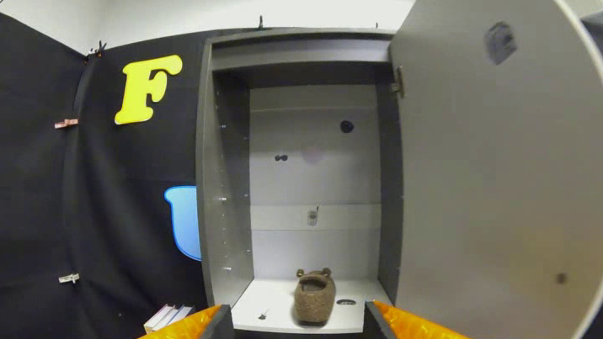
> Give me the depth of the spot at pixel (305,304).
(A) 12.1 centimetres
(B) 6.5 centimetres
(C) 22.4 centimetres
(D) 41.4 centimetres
D
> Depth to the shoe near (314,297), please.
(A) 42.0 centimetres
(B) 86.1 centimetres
A
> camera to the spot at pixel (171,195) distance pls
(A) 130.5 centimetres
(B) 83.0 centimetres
B
